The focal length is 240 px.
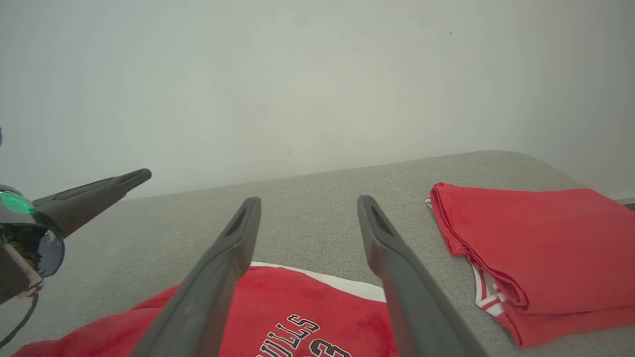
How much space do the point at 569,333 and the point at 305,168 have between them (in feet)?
1.765

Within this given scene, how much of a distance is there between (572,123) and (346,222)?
60.8 cm

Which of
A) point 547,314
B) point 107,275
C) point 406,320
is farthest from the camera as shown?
point 107,275

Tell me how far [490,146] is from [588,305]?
49.0 cm

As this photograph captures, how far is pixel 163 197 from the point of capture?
49.5 cm

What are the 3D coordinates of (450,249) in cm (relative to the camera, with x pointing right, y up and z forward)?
(13.5, -5.4, 25.0)

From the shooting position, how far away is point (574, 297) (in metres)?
0.171

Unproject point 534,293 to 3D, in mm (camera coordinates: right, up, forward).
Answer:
(158, -71, 174)

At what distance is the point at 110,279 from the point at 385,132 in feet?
1.842

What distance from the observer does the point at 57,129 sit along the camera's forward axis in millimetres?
611

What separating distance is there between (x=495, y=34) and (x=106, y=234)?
0.799 meters

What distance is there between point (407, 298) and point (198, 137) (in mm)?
653

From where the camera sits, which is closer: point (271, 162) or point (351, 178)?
point (351, 178)

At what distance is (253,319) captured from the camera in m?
0.205

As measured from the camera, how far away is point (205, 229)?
0.356 m

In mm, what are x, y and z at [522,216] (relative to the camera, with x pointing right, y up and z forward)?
(216, -20, 254)

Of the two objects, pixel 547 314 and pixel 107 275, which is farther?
pixel 107 275

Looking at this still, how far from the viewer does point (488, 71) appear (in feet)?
1.604

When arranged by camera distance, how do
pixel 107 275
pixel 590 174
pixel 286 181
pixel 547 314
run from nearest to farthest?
pixel 547 314 → pixel 107 275 → pixel 286 181 → pixel 590 174

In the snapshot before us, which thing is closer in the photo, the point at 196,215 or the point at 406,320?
the point at 406,320

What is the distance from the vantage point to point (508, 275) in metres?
0.189

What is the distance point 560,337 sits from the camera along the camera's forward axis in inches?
6.80

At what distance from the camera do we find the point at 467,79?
1.640 feet
